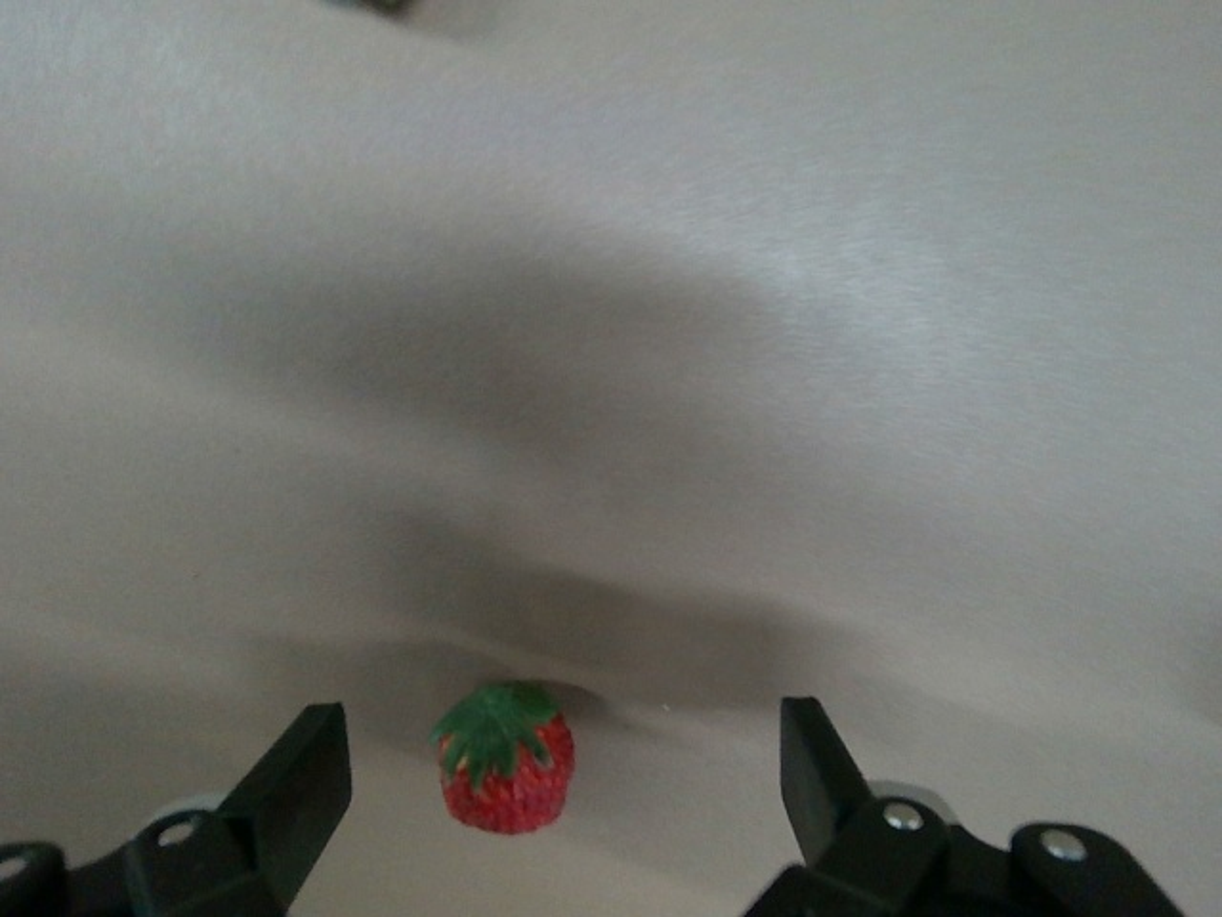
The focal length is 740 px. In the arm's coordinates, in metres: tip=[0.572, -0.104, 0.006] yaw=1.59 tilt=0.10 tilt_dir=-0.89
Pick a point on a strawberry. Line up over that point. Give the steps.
Strawberry: at (503, 740)
Going straight down, the gripper lands at: (569, 722)
Offset right in the picture ≈ -0.013 m
Offset up in the picture ≈ 0.000 m
Picture right, in the arm's axes = (cos(yaw), sin(yaw)) = (cos(1.59), sin(1.59)) = (-0.019, 1.000)
Picture up, in the arm's axes = (-sin(yaw), cos(yaw)) = (-1.000, -0.019)
Move = offset right · picture right + offset up · picture up = -0.013 · (-0.019, 1.000) + 0.000 · (-1.000, -0.019) = (0.000, -0.013) m
Goal = tip + move = (0.572, -0.104) + (0.000, -0.013) = (0.572, -0.117) m
Length of the move = √(0.000² + (-0.013)²) = 0.013 m
Lined up to begin with (within 0.02 m)? 0.013 < 0.02, so yes
